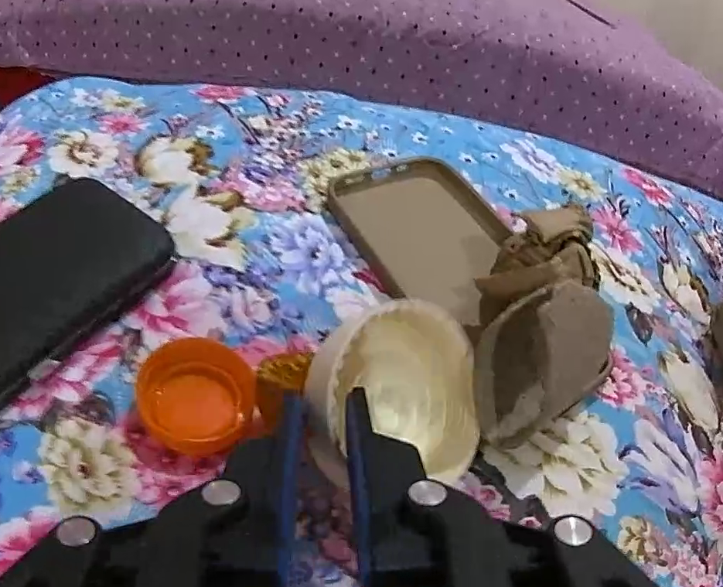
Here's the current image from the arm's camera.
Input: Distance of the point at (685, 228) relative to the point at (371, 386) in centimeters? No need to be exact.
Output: 26 cm
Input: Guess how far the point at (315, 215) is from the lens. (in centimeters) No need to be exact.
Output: 22 cm
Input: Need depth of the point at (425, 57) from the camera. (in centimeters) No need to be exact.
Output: 75 cm
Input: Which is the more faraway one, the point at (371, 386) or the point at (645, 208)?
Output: the point at (645, 208)
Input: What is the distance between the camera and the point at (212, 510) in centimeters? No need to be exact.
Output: 7 cm
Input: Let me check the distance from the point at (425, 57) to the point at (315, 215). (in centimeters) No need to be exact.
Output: 65 cm
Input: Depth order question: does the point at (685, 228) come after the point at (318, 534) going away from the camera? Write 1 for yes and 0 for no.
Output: 1
